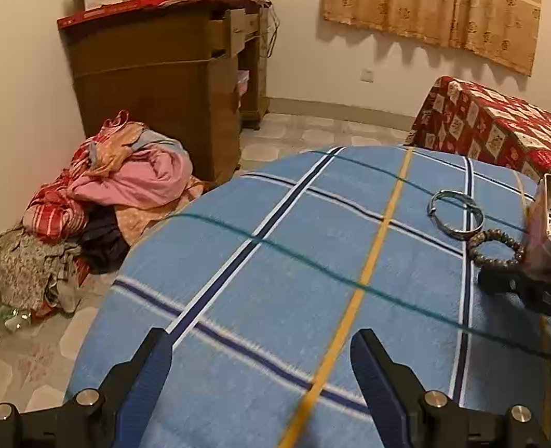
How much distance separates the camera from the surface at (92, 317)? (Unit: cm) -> 82.5 cm
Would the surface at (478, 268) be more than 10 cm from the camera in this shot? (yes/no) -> Yes
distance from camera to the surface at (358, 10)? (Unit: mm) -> 1586 mm
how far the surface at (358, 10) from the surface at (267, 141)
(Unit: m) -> 1.022 m
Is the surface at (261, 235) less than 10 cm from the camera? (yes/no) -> No
